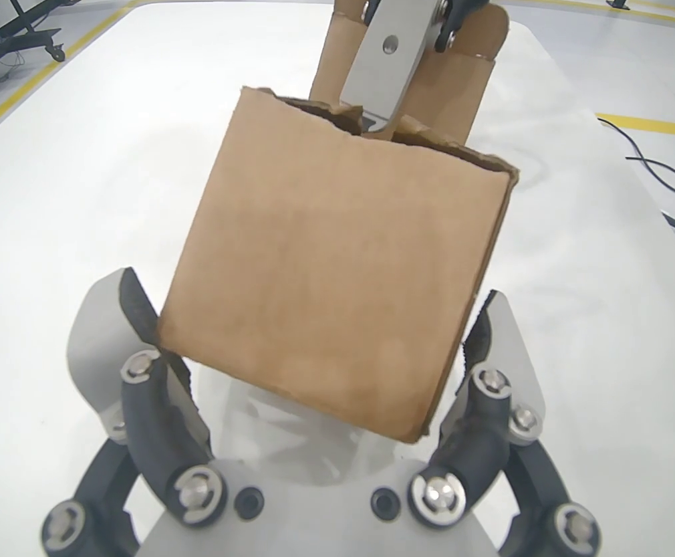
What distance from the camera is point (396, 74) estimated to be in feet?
0.390

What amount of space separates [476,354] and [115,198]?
0.859ft

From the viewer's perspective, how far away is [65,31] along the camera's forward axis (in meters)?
2.057

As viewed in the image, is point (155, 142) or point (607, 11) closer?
point (155, 142)

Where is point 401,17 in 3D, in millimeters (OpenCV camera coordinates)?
(23, -95, 113)

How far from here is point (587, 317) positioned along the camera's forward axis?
0.191 m

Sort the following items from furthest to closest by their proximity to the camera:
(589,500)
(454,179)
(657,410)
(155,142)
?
(155,142)
(657,410)
(589,500)
(454,179)

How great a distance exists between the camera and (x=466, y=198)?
9.1cm

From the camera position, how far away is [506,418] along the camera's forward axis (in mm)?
76

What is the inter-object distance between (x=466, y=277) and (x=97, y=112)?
37.7 cm

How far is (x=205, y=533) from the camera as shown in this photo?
0.052 m

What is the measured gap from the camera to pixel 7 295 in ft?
0.592

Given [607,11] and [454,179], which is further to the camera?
[607,11]

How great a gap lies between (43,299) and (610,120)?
1.968 metres

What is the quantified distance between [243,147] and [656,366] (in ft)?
0.785

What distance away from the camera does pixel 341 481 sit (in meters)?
0.139

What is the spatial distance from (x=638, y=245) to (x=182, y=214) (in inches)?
12.90

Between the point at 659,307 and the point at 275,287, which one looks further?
the point at 659,307

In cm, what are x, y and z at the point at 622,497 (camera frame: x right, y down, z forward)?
(13.0, 9.9, 13.8)

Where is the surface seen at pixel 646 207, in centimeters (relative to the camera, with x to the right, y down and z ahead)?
(24.5, -5.6, 24.9)

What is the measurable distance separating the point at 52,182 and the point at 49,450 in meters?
0.209

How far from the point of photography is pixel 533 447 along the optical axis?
8.0 cm

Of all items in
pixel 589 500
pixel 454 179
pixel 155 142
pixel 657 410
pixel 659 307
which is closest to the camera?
pixel 454 179
